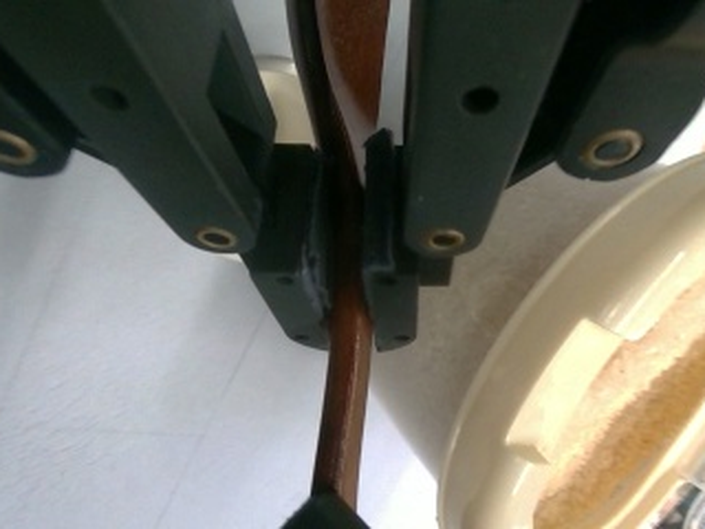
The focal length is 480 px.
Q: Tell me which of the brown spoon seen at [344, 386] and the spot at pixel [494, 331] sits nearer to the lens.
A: the brown spoon seen at [344, 386]
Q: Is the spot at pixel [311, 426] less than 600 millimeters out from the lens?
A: yes
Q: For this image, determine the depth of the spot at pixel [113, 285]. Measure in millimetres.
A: approx. 212 millimeters
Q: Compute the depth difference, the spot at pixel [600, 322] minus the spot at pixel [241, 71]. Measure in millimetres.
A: approx. 43 millimeters
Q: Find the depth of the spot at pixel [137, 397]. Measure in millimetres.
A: approx. 240 millimeters
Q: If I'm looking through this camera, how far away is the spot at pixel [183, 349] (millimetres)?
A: approx. 240 millimeters
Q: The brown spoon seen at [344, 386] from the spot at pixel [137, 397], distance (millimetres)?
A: approx. 184 millimeters
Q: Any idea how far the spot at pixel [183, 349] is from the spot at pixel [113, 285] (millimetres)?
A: approx. 48 millimeters
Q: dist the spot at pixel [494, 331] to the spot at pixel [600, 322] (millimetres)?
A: approx. 36 millimeters
